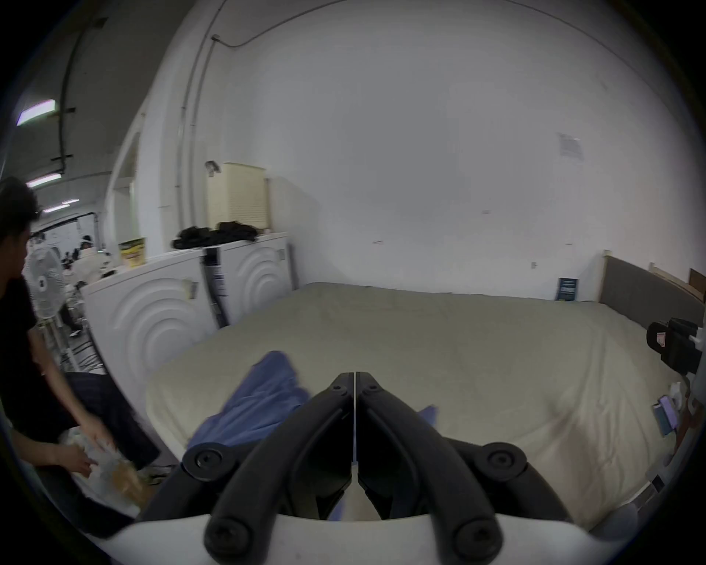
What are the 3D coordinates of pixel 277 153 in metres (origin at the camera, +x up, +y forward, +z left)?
(0.973, 1.305, 0.566)

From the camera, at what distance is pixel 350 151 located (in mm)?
1144

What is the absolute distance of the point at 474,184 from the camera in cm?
96.4

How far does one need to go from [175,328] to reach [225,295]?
307 millimetres

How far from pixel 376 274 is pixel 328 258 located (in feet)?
1.149

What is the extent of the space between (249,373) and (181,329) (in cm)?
43.5

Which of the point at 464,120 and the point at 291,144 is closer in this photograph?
the point at 464,120

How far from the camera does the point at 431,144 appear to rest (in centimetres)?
97.7

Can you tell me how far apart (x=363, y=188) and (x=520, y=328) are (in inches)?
43.65

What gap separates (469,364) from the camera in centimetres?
51.4

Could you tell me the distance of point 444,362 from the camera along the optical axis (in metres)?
0.538

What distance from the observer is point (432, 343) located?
639 mm

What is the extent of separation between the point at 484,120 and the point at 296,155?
4.101 ft

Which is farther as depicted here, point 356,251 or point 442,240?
point 356,251

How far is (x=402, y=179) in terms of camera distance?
43.25 inches

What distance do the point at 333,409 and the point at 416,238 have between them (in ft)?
3.935

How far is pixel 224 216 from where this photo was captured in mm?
1085

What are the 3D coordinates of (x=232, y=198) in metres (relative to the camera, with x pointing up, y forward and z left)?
(0.521, 1.085, 0.742)

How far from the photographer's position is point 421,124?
3.132 feet

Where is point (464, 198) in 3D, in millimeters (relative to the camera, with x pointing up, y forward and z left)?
(475, 1009, -625)

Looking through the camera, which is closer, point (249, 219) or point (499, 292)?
point (499, 292)
